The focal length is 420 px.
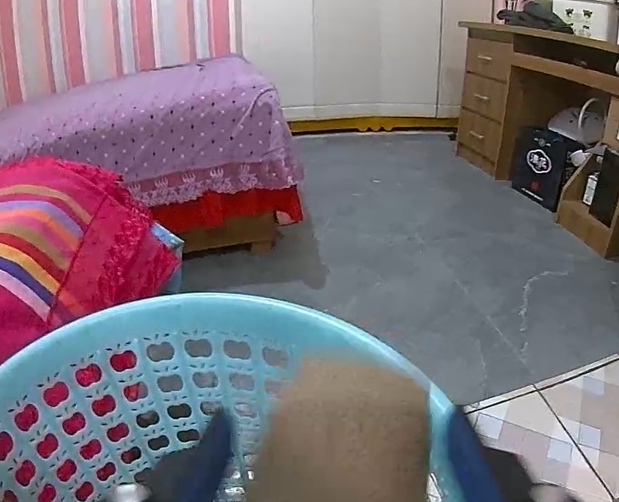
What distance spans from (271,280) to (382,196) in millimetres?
680

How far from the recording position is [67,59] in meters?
2.380

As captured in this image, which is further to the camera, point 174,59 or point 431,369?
point 174,59

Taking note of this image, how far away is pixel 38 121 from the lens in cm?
107.8

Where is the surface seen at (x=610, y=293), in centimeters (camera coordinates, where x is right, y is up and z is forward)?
(89.1, -10.0, 101.8)

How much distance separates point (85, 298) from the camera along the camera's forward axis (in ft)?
1.182

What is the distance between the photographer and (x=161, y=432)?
24.4cm

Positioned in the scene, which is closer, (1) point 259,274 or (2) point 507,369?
(2) point 507,369

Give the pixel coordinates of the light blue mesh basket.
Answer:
[200, 309]

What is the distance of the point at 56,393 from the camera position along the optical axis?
0.195 meters

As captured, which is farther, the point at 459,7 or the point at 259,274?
the point at 459,7

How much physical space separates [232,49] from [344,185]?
5.328 ft

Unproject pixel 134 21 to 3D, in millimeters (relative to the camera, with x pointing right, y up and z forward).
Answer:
(-1199, 1594, 2394)

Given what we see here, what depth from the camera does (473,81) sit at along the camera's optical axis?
1.846 m

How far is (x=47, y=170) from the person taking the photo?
1.444 ft

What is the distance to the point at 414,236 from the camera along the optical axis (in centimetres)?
132.6

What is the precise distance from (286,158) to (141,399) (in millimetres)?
866

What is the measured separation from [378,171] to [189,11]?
1812 mm
